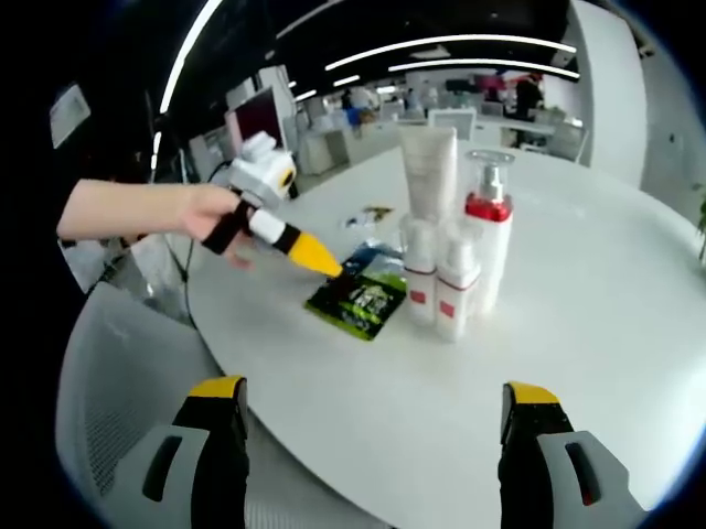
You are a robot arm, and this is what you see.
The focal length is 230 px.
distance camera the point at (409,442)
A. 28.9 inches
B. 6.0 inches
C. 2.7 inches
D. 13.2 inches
B. 6.0 inches
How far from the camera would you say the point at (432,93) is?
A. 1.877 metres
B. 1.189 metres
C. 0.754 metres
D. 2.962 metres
D. 2.962 metres
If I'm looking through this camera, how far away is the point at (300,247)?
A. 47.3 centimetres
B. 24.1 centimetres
B. 24.1 centimetres
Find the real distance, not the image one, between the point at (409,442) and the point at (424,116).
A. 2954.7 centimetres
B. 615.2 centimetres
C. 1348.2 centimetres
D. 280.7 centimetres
D. 280.7 centimetres
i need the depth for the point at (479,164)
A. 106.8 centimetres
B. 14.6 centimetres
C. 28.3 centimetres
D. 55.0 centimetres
B. 14.6 centimetres
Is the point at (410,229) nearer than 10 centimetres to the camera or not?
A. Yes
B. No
B. No
